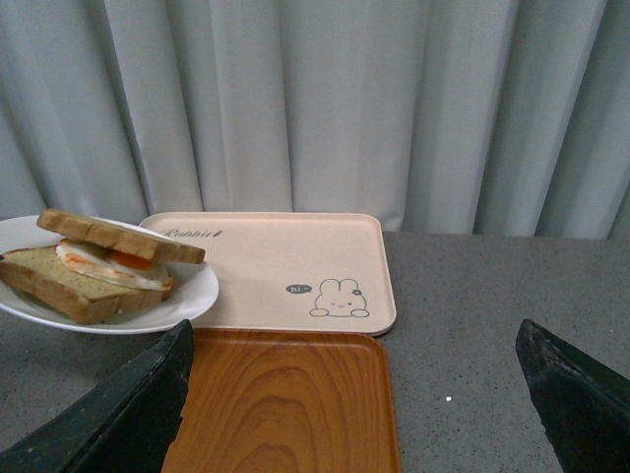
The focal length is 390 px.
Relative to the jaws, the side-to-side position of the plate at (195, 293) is 13.8 cm left.
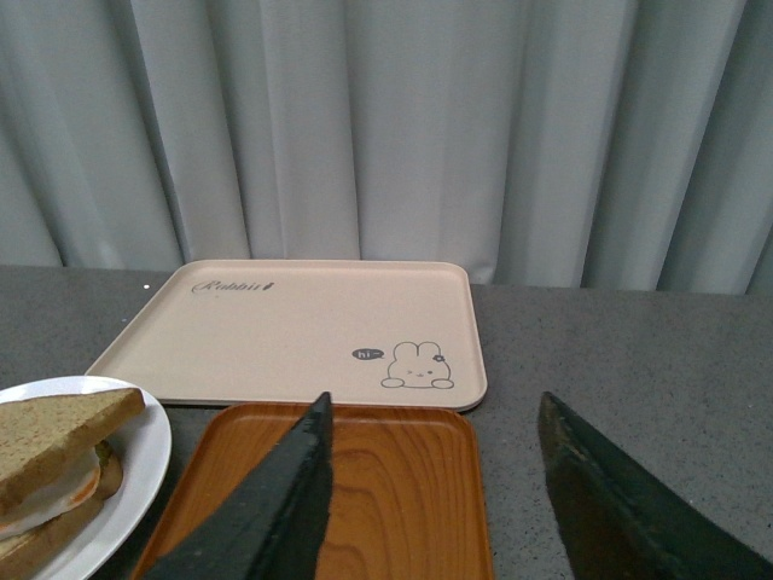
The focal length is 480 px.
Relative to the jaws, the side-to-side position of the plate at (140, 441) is 20.0 cm left.
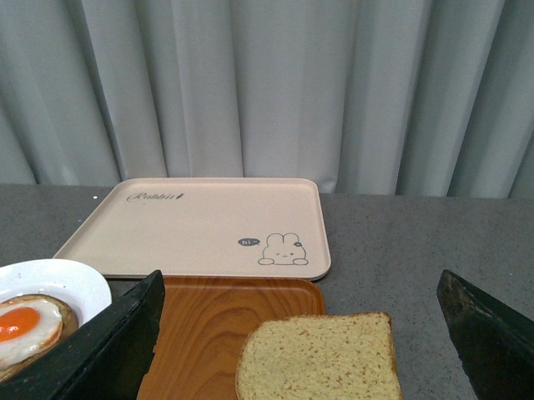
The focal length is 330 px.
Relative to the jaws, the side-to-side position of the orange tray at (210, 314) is 7.4 cm left.
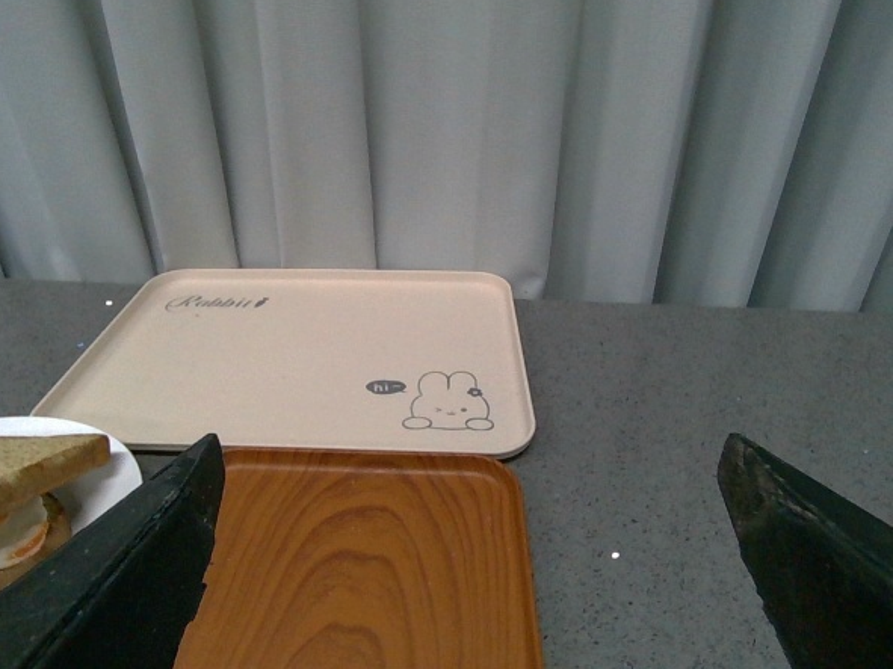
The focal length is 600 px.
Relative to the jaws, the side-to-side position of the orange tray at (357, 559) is 4.0 cm left.
